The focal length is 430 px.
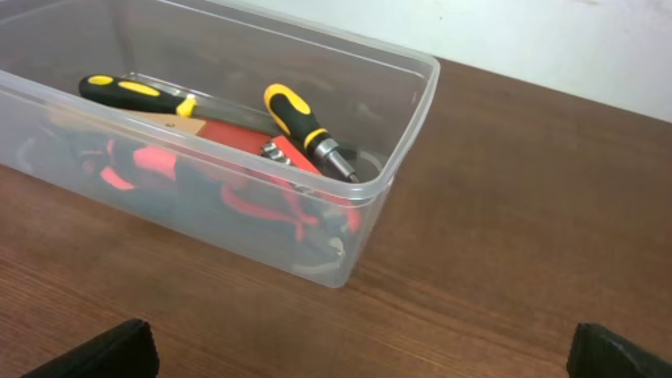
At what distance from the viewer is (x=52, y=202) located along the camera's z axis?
0.313m

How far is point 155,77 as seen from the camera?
451mm

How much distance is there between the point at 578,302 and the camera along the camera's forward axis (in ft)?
0.965

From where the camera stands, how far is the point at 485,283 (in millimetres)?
298

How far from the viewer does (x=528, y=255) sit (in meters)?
0.323

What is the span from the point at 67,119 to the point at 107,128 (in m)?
0.034

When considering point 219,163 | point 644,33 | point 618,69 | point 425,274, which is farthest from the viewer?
point 618,69

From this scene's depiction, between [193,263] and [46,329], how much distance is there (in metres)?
0.083

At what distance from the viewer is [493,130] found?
45.9 cm

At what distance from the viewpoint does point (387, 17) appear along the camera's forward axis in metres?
0.587

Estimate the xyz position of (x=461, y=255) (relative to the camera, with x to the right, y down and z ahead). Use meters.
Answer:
(0.094, 0.050, 0.316)

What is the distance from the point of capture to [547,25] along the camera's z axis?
521 mm

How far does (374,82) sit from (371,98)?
0.016 meters

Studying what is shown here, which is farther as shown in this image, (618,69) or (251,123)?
(618,69)

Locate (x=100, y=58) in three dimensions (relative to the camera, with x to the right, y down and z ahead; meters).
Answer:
(-0.224, -0.124, 0.420)

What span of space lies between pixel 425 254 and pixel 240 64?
243mm

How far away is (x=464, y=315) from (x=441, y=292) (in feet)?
0.068

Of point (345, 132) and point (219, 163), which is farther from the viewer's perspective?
point (345, 132)

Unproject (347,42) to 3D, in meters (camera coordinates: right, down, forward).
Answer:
(0.010, -0.119, 0.350)

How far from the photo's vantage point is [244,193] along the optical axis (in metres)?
0.241

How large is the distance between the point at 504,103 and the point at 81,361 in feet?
1.701

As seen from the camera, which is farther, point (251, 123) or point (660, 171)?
point (660, 171)

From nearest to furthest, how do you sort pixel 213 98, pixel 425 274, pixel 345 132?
1. pixel 425 274
2. pixel 345 132
3. pixel 213 98
